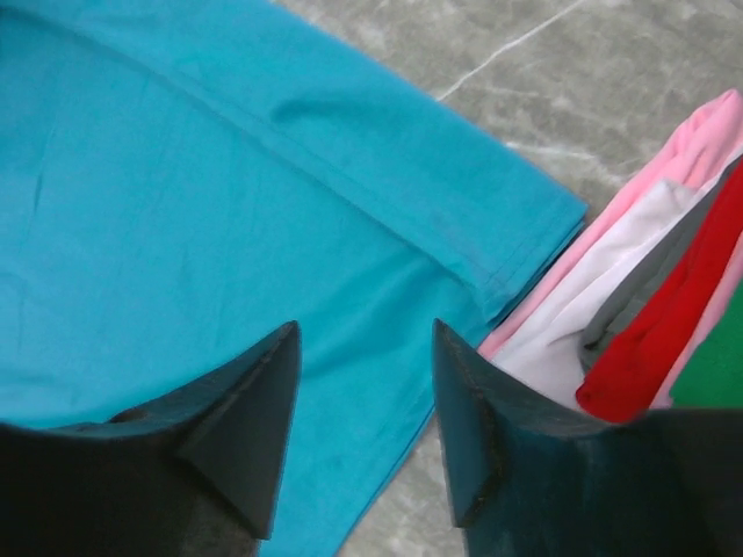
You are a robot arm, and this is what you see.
Operator: How far must the arm move sideways so the gripper is aligned with the teal cloth at 221,176?
Robot: Left 9.1 cm
Operator: Would a 30 cm advance of the TCP along its approach vector fall short of the teal cloth at 221,176?
Robot: No
